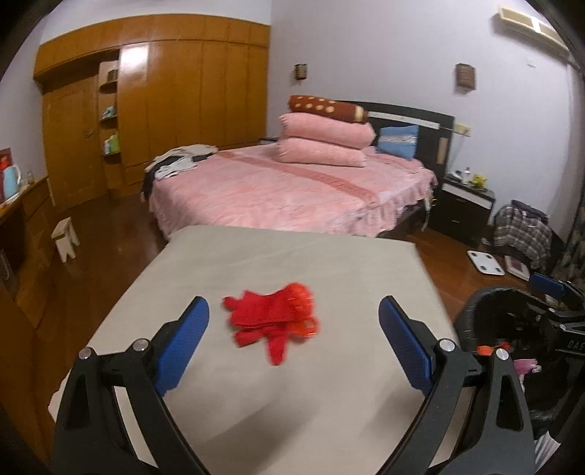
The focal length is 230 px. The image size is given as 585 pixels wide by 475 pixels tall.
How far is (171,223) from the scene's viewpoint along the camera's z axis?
1.032 m

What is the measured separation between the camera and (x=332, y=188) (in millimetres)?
1009

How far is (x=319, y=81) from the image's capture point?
2391 mm

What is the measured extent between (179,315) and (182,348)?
268 millimetres

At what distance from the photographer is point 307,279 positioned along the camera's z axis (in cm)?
39.1

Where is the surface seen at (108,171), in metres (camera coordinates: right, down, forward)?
(-2.477, -0.916, 2.131)

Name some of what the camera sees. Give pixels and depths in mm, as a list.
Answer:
- table (329, 252): 465 mm

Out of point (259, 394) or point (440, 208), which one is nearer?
point (259, 394)

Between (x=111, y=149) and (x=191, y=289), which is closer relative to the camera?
(x=191, y=289)

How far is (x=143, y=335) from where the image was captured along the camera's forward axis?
25.6 centimetres

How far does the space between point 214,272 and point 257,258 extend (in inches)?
3.57

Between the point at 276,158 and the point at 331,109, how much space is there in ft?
1.757

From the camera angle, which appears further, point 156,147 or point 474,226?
point 156,147

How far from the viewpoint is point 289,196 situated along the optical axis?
875 millimetres

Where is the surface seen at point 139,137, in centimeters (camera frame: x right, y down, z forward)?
(-194.8, -128.3, 210.8)

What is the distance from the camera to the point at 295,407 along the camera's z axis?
0.196 meters

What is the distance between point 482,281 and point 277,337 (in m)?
1.528

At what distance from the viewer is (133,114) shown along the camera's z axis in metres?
1.909
